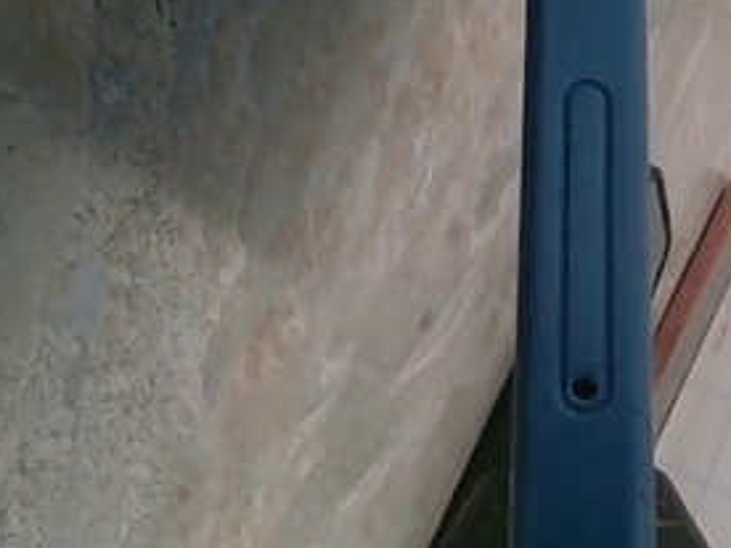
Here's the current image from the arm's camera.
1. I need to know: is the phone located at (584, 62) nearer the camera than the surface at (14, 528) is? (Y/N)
Y
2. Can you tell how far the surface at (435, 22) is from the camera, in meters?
about 0.152 meters
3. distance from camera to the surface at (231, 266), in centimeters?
about 13.1 centimeters
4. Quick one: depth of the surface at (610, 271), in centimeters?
about 6.8 centimeters
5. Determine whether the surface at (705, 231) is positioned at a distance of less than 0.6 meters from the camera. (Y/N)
Y
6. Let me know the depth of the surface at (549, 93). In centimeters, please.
about 7.2 centimeters
